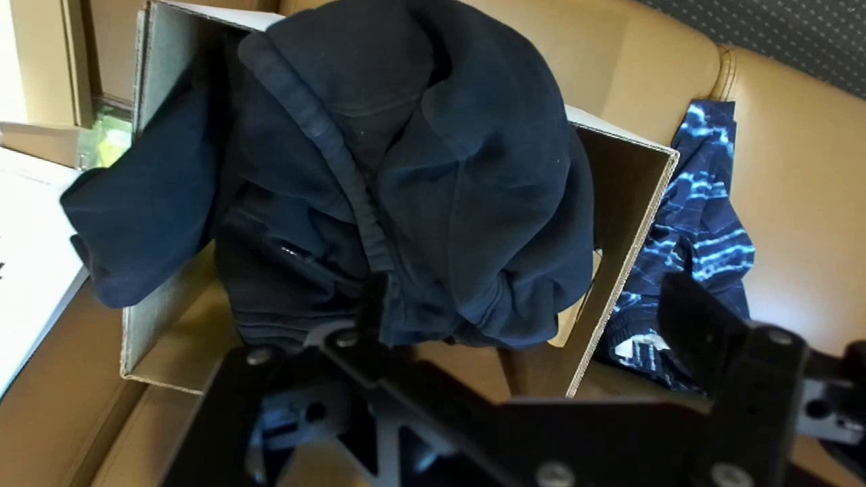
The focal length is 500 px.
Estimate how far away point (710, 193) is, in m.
0.70
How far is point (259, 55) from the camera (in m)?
0.30
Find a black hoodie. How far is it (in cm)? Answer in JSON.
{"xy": [406, 175], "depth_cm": 34.6}
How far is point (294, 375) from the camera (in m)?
0.11
